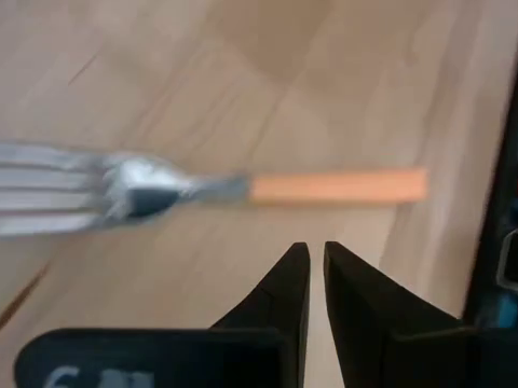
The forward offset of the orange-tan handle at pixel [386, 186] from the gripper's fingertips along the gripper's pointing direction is eighty millimetres.
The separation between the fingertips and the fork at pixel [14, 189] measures ninety-one millimetres.
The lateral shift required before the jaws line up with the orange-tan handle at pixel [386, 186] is forty-seven millimetres to the right.
